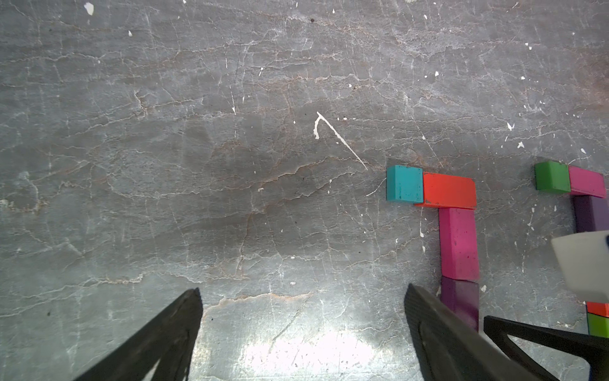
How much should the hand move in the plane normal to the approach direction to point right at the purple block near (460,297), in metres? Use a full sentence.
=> To line the gripper up with the purple block near (460,297) in its own frame, it should move 0.140m right and 0.084m down.
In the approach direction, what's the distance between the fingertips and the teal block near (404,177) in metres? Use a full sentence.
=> Measured along the approach axis, the fingertips are short of the teal block near (404,177) by 0.114m.
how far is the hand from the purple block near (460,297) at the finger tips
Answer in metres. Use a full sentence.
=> The straight-line distance between the gripper tips and the purple block near (460,297) is 0.176m.
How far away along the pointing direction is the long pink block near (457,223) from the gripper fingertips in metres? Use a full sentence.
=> Along where the gripper points, the separation between its tips and the long pink block near (457,223) is 0.101m.
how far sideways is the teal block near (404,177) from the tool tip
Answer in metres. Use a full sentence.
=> Measured left/right from the fingertips, the teal block near (404,177) sits 0.093m right.
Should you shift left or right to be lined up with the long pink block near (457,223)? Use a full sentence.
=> To center on the long pink block near (457,223), the arm must translate right.
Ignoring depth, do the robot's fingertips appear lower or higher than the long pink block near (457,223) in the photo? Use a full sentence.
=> The robot's fingertips are lower in the photo.
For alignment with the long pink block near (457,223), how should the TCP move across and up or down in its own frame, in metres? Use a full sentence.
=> Aligning the claw with the long pink block near (457,223) in the gripper's frame takes 0.146m right and 0.035m down.
